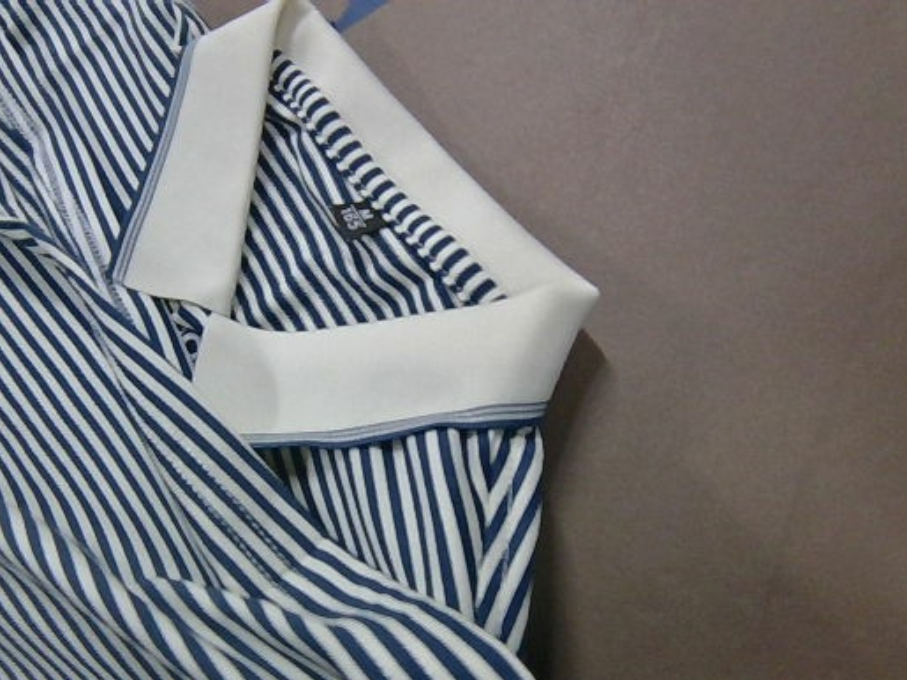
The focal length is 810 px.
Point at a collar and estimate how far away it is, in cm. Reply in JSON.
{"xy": [474, 365], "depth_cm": 23.0}
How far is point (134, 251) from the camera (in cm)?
28.9
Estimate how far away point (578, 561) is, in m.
0.231
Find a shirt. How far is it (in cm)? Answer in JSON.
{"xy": [185, 457], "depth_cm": 24.9}
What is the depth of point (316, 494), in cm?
24.7
